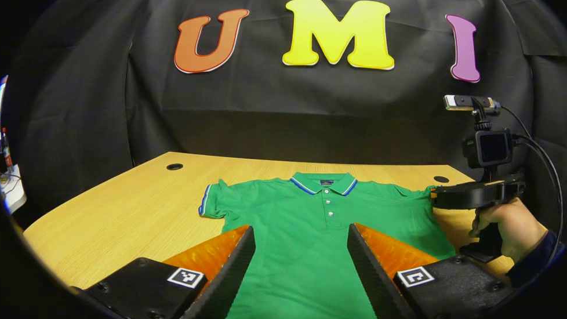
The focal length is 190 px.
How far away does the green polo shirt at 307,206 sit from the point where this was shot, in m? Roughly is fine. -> 0.35 m
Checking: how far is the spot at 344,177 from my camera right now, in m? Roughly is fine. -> 0.45 m
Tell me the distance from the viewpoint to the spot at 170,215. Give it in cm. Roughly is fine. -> 31 cm
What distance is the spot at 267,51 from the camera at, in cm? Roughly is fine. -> 49 cm
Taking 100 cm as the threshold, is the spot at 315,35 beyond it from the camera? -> No
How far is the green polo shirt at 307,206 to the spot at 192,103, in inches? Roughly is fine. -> 21 in
